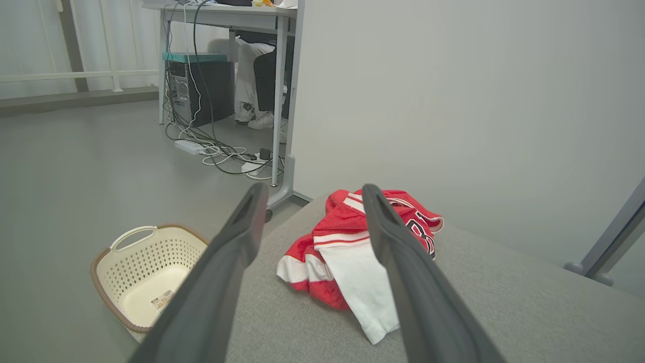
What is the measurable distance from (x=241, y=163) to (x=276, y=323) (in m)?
1.366

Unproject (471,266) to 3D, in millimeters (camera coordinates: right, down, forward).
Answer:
(240, 147, 391)

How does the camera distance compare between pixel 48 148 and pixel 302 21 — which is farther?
pixel 48 148

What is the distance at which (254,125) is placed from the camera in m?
2.187

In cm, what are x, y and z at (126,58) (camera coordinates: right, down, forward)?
(-186.4, -111.9, 230.9)

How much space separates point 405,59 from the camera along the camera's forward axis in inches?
27.95

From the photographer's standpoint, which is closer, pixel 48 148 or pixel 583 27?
pixel 583 27

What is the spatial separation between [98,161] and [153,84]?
1.550 meters

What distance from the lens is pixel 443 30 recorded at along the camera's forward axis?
64.0cm

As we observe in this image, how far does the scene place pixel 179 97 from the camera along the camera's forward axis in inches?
71.39

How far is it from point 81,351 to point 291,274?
0.683 metres

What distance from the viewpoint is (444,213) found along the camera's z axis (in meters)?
0.791

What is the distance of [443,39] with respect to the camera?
0.646m

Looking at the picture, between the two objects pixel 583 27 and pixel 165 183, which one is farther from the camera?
pixel 165 183

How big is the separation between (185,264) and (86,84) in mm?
2483

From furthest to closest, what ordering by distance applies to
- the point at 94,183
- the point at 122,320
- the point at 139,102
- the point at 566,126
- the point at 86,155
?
the point at 139,102 > the point at 86,155 > the point at 94,183 > the point at 566,126 > the point at 122,320

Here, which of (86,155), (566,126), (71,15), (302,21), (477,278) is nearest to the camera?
(477,278)

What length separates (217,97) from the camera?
80.70 inches

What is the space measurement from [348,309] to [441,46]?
0.681m

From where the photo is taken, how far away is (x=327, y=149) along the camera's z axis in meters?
0.960

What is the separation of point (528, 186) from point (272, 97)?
1.870 metres

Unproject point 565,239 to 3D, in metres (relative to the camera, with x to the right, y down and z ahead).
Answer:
(0.651, 0.173, 0.635)

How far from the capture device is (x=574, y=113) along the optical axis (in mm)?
552
